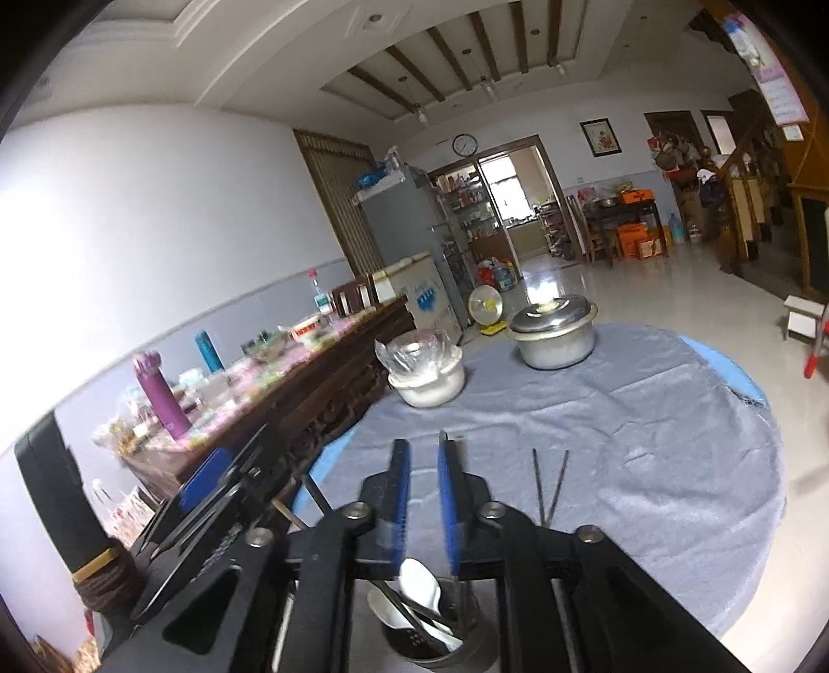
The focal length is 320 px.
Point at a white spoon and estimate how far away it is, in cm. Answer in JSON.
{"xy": [420, 583], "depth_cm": 21.4}
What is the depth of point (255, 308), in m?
1.738
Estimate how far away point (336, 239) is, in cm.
262.5
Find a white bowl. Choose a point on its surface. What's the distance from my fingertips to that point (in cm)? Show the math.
Where the fingertips would meet: pixel (422, 452), depth ≈ 12.9 cm
White bowl: pixel (431, 385), depth ≈ 67.9 cm
Ahead = object depth - fingertip depth = 67.9 - 12.9 = 55.0 cm
Right of the fingertips ≈ 2.3 cm
Down from the fingertips ≈ 0.7 cm
Total distance = √(ahead² + right² + down²) = √(55.0² + 2.3² + 0.7²) = 55.1 cm
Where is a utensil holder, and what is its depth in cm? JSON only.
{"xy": [433, 634], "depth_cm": 19.6}
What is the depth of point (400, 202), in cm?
290.4
